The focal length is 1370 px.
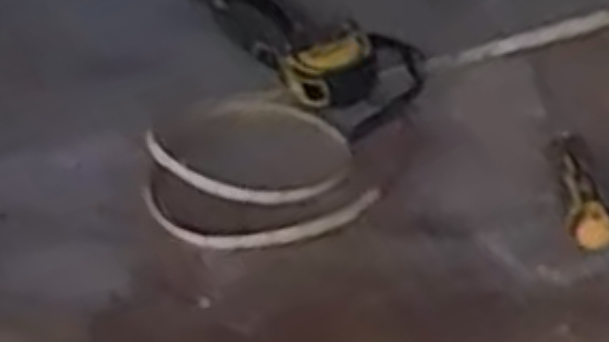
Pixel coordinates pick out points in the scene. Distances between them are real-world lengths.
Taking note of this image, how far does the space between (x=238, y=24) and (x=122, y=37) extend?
0.10m

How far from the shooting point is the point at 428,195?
37.18 inches

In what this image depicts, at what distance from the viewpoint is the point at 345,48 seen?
1.03 metres

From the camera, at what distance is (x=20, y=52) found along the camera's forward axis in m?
1.11

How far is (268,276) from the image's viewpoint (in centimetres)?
90.6

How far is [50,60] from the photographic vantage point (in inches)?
43.63

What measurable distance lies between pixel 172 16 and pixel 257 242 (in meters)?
0.27

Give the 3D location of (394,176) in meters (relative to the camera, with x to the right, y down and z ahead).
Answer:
(0.063, 0.004, 0.962)

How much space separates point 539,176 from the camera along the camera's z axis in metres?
0.95

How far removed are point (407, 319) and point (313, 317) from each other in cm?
6.0

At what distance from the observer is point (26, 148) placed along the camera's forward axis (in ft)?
3.39

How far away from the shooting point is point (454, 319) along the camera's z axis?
84.8cm

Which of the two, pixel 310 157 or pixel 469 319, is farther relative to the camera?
pixel 310 157

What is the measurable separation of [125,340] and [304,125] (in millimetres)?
221

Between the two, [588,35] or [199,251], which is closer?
[199,251]

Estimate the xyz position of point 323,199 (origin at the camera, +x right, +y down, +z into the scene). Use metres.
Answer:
(0.013, 0.020, 0.949)

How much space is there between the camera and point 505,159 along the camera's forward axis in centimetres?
98.1

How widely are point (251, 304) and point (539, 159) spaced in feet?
0.77

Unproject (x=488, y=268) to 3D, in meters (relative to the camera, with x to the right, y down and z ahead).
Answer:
(0.120, 0.063, 0.893)

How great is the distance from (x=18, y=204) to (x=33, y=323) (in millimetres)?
121
